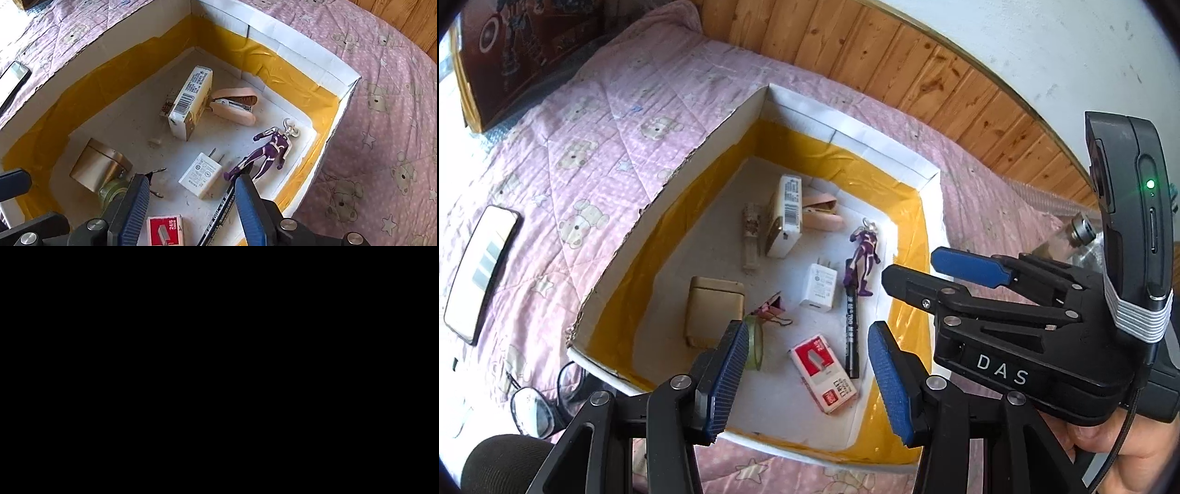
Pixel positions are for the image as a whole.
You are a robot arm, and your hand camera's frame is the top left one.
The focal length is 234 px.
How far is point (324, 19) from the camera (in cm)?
37.7
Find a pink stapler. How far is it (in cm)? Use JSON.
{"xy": [235, 105], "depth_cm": 27.9}
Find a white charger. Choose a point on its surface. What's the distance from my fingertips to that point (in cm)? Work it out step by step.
Where the fingertips would meet: at (193, 184), depth: about 12.9 cm
White charger: at (201, 175), depth: about 24.1 cm
Ahead = object depth - fingertip depth = 24.1 - 12.9 = 11.2 cm
Right of the fingertips: about 0.9 cm
Down from the fingertips: about 2.2 cm
Distance = sqrt(ahead^2 + right^2 + down^2) = sqrt(11.2^2 + 0.9^2 + 2.2^2) = 11.4 cm
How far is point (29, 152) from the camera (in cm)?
21.4
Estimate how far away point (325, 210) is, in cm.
22.7
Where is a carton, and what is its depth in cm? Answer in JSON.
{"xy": [189, 103], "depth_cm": 24.4}
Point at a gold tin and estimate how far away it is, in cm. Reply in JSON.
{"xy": [99, 163], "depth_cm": 22.7}
